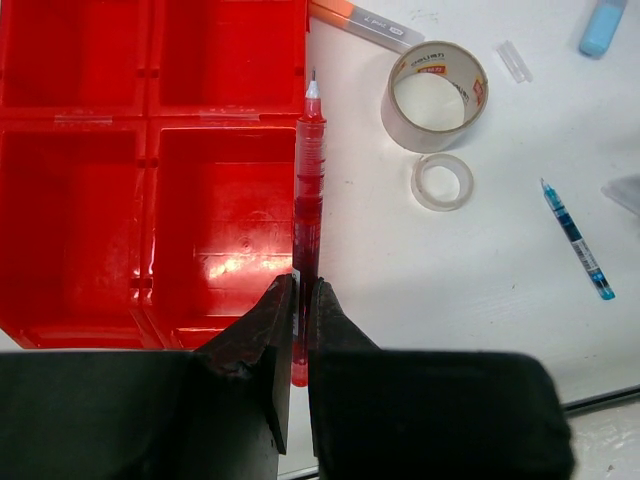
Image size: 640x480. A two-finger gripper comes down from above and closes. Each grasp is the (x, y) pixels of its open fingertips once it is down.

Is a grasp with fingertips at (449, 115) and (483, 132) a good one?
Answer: Yes

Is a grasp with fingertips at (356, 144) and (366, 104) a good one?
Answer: No

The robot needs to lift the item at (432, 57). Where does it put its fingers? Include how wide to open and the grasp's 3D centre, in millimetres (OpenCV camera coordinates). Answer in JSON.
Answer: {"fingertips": [[377, 111], [475, 133]], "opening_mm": 90, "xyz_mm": [95, -109, 350]}

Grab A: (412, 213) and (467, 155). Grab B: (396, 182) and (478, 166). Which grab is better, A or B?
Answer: B

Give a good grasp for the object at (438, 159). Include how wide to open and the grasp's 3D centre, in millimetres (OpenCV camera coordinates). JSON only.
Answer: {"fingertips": [[401, 201], [476, 164]], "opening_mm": 78, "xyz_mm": [109, -56, 359]}

